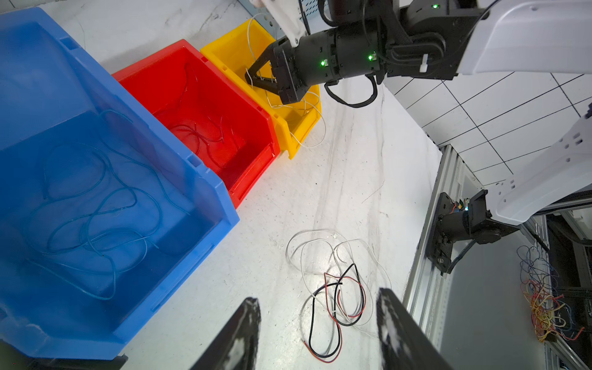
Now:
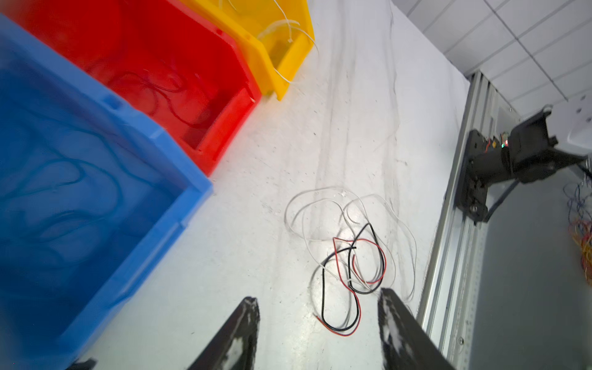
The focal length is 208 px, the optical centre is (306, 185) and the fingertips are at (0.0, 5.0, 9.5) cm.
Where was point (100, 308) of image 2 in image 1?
[146, 311]
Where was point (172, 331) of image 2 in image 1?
[184, 341]
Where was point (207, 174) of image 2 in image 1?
[235, 211]
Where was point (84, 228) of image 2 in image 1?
[131, 243]
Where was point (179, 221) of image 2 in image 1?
[212, 246]
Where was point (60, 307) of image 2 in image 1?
[101, 308]
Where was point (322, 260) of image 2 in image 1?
[313, 291]
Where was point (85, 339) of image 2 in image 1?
[133, 335]
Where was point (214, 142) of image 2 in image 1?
[241, 185]
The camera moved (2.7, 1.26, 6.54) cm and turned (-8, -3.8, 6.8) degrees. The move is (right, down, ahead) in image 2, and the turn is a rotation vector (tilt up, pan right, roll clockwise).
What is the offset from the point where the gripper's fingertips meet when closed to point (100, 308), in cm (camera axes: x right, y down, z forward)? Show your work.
Same point in image 1: (146, 311)
Lens distortion: small
Without the rotation = (146, 311) rotated by (8, 3.8, -6.8) degrees = (190, 285)
Parallax in x = 190 - 100 = 90 px
Pixels from centre = 190 - 306 = -116 px
Depth = (focal length × move right - pixels from centre × move ahead) / parallax = (208 × 2.7 - (-116) × 6.54) / 90 = (561.6 - (-758.64)) / 90 = 1320.24 / 90 = 14.7 cm
Right of the camera ≈ -14.6 cm
Down from the camera ≈ 8.1 cm
Offset = (right, down, depth) - fingertips = (-14.6, 8.1, 14.7) - (0.0, 5.0, 9.5) = (-14.6, 3.1, 5.2) cm
Between the fingers? no
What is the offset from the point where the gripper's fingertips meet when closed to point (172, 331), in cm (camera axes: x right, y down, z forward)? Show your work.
Same point in image 1: (184, 341)
Lens distortion: small
Without the rotation = (184, 341) rotated by (8, 3.8, -6.8) degrees = (227, 306)
Parallax in x = 227 - 172 = 55 px
Pixels from centre = 227 - 306 = -79 px
Depth = (focal length × move right - pixels from centre × move ahead) / parallax = (208 × 2.7 - (-79) × 6.54) / 55 = (561.6 - (-516.66)) / 55 = 1078.26 / 55 = 19.6 cm
Right of the camera ≈ -12.7 cm
Down from the camera ≈ 12.9 cm
Offset = (right, down, depth) - fingertips = (-12.7, 12.9, 19.6) - (0.0, 5.0, 9.5) = (-12.7, 7.9, 10.1) cm
Between the fingers? no
